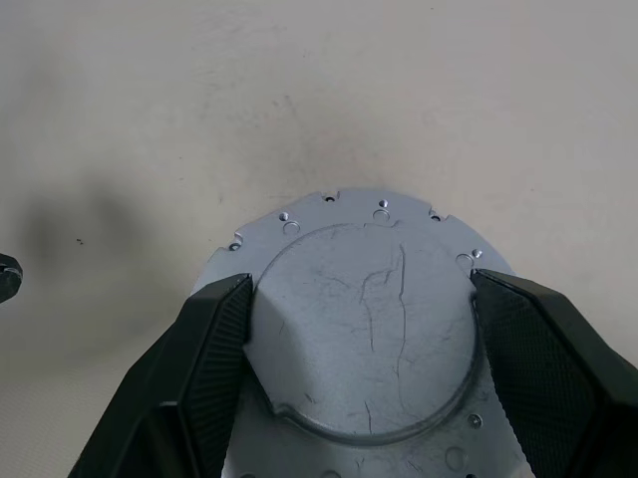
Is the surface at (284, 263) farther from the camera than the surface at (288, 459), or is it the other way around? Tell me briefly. The more distant is the surface at (284, 263).
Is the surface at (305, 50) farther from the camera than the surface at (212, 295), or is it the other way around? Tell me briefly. The more distant is the surface at (305, 50).
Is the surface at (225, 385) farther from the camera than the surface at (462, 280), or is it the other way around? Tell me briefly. The more distant is the surface at (462, 280).
